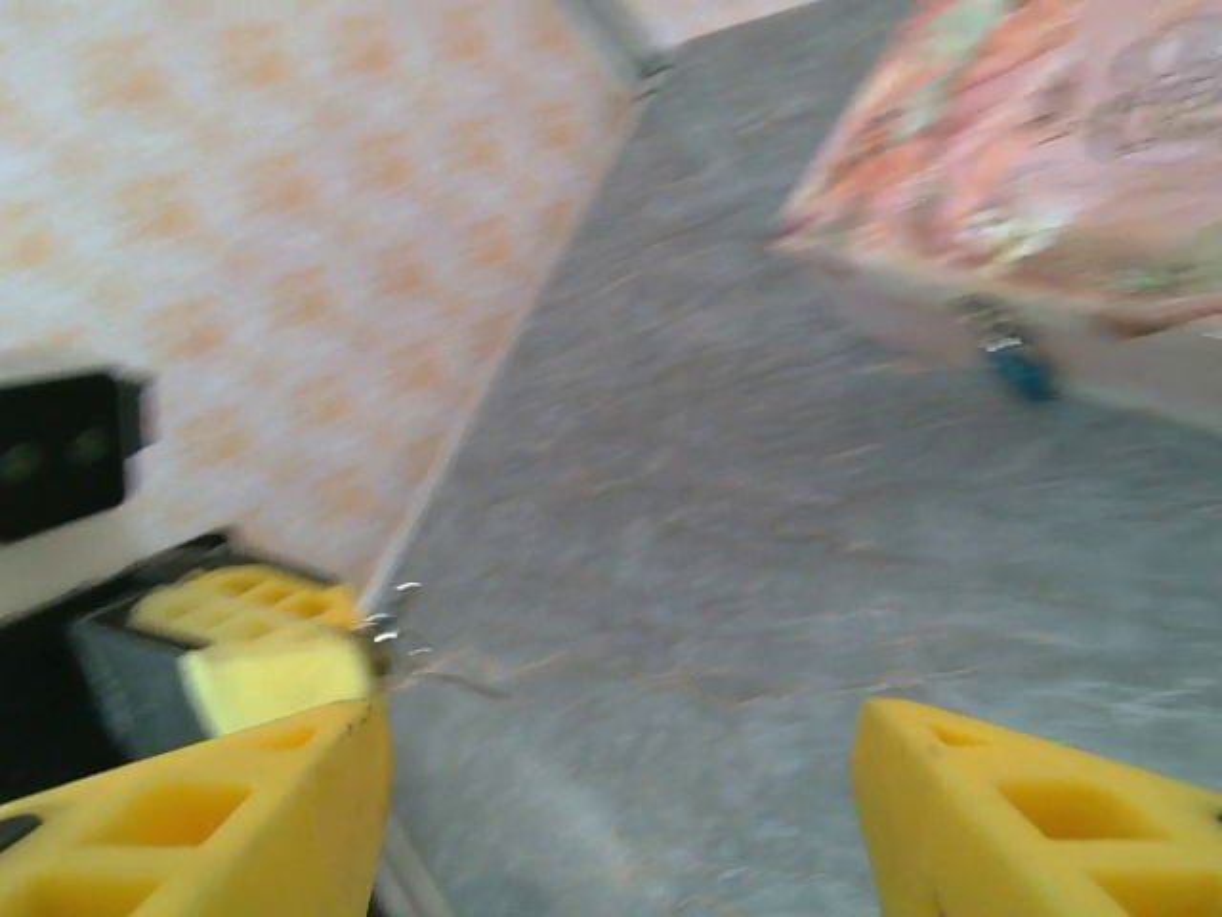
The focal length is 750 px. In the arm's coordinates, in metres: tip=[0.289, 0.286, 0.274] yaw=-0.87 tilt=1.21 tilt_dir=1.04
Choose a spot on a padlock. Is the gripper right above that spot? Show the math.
Padlock: pixel (1026, 373)
Going straight down, the gripper lands at: (1114, 893)
Error right in the image ≈ 0.040 m (measured in the arm's xy plane; from this camera angle, the point appears left of the landing spot)
Error up in the image ≈ 0.186 m
Image right, in the arm's axes = (cos(yaw), sin(yaw)) = (cos(-0.87), sin(-0.87)) = (0.645, -0.764)
Image up, in the arm's axes = (-sin(yaw), cos(yaw)) = (0.764, 0.645)
Move = error right · image right + error up · image up = 0.040 · (0.645, -0.764) + 0.186 · (0.764, 0.645) = (0.168, 0.089) m
Goal = tip + move = (0.289, 0.286) + (0.168, 0.089) = (0.457, 0.375) m
Length of the move = √(0.168² + 0.089²) = 0.190 m
Lined up (within 0.02 m)? 0.190 ≥ 0.02, so no
